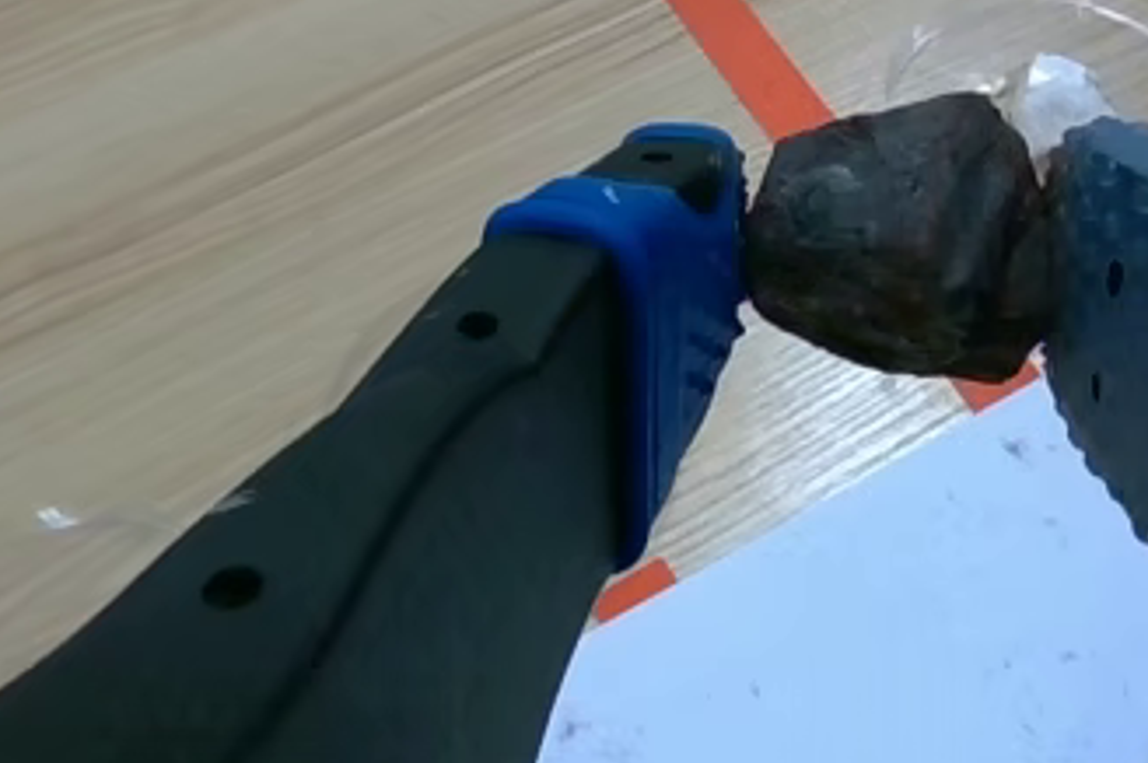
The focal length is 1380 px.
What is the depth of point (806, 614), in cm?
30.4
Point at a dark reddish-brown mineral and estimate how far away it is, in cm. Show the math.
Pixel: (894, 225)
Edge pixels: (747, 238), (1051, 238)
Apparent size = 1051 − 747 = 304 px
True size ≈ 2.8 cm
Depth = focal length × true size ÷ apparent size = 1380 × 2.8 ÷ 304 = 12.7 cm
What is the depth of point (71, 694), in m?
0.06
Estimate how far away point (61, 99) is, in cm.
41.6
